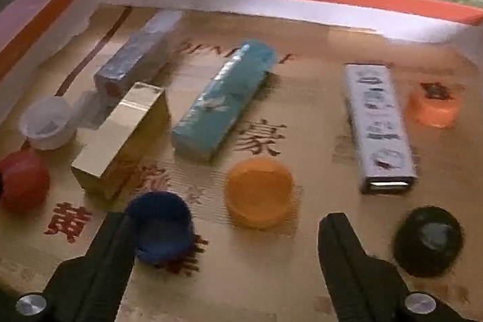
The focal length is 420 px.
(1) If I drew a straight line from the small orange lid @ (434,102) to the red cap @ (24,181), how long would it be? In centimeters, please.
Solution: About 21.2 cm.
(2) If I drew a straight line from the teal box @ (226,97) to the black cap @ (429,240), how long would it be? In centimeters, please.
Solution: About 12.0 cm.
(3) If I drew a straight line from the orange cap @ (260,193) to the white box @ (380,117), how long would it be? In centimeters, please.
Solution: About 7.2 cm.
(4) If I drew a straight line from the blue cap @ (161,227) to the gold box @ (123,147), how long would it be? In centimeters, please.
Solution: About 4.3 cm.
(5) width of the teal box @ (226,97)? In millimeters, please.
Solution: It's about 24 mm across.
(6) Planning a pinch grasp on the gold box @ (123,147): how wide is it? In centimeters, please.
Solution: I'd say 2.6 cm.
